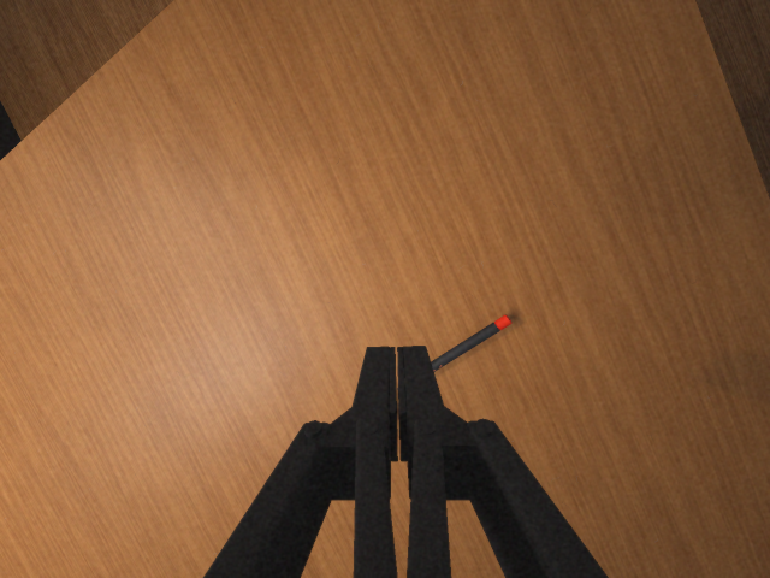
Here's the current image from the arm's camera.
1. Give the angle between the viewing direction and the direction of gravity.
15 deg
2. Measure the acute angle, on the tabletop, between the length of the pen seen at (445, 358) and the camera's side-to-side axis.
38 deg
